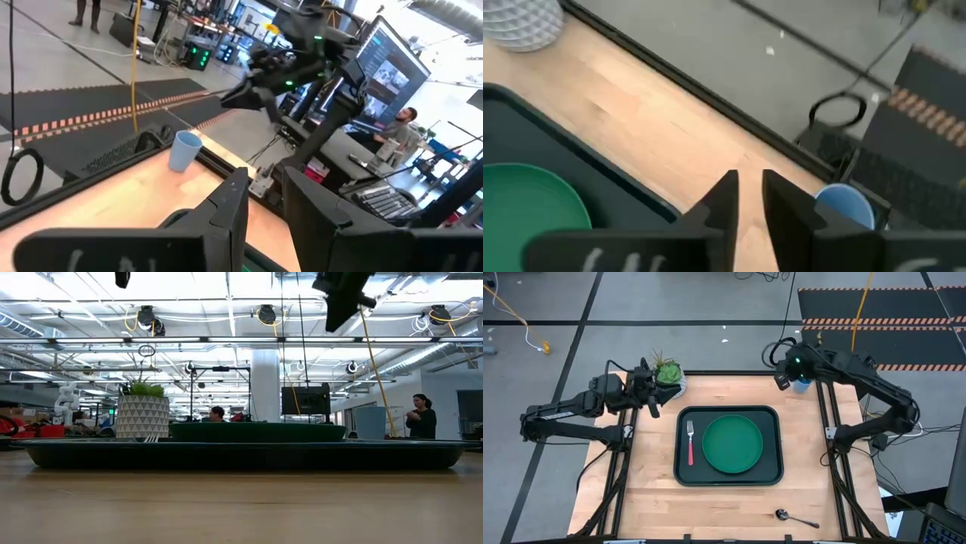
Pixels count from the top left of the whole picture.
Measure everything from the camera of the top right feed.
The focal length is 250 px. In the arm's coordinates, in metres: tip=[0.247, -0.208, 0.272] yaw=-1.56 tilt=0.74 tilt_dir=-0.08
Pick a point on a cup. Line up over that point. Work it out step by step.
Cup: at (848, 206)
Going straight down, the gripper lands at: (718, 217)
Gap right in the picture ≈ 0.153 m
Gap up in the picture ≈ 0.007 m
Picture right, in the arm's axes = (cos(yaw), sin(yaw)) = (cos(-1.56), sin(-1.56)) = (0.011, -1.000)
Picture up, in the arm's axes = (-sin(yaw), cos(yaw)) = (1.000, 0.011)
Move = gap right × picture right + gap up × picture up = 0.153 × (0.011, -1.000) + 0.007 × (1.000, 0.011) = (0.009, -0.153) m
Goal = tip + move = (0.247, -0.208) + (0.009, -0.153) = (0.256, -0.361) m
Distance to move = √(0.009² + (-0.153)²) = 0.153 m
Lined up already (within 0.02 m)? 0.153 ≥ 0.02, so no
